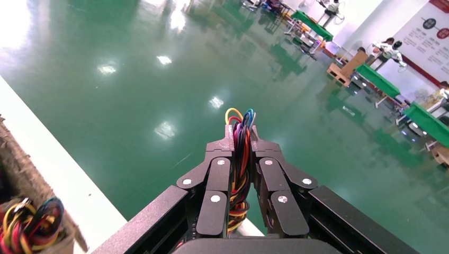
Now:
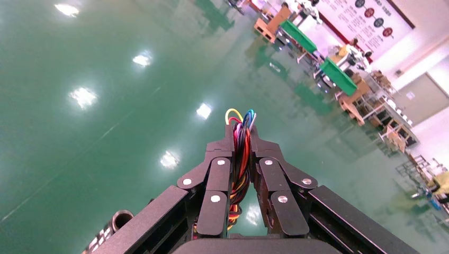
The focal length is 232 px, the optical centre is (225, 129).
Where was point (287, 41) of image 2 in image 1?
[364, 84]
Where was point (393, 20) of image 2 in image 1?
out of view
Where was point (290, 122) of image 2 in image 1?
[366, 169]
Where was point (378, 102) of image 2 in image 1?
out of view
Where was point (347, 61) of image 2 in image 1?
[441, 107]
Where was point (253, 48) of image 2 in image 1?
[326, 92]
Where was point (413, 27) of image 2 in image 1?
out of view
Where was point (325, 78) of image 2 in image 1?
[412, 124]
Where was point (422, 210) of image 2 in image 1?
out of view
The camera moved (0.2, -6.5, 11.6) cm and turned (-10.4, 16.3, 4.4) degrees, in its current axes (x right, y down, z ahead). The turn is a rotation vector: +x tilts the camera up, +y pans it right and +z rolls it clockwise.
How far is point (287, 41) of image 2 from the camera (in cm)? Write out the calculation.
Match in image 1: (364, 84)
Lens distortion: small
With the camera's turn undone = (364, 84) rotated by (10.4, -16.3, -4.4) degrees = (285, 38)
Shift in y = 38 - 41 = -3 px, too small to triangulate
Depth by eye ≈ 528.3 cm
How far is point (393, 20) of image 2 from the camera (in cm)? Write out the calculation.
Match in image 1: out of view, so can't triangulate
Depth by eye ≈ 565.0 cm
